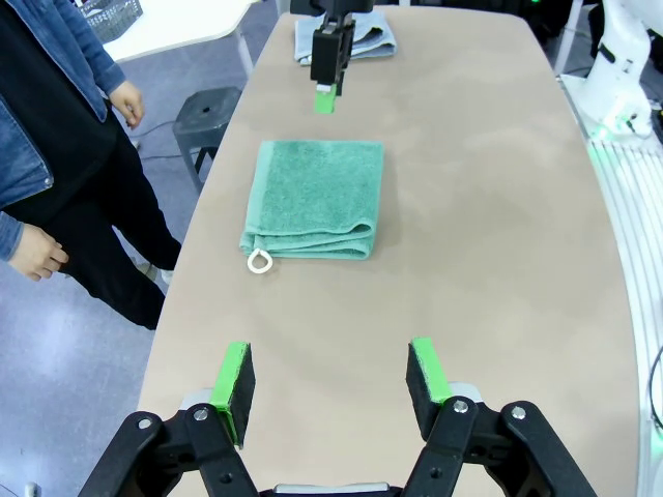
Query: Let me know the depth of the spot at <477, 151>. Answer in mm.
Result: 506
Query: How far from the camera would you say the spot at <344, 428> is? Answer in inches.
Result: 14.1
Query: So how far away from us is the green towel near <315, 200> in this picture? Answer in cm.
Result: 49.4
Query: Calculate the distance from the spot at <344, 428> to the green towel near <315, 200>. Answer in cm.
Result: 28.6
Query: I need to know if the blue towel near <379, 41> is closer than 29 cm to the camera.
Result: no
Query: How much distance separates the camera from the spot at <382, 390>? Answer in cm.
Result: 37.1
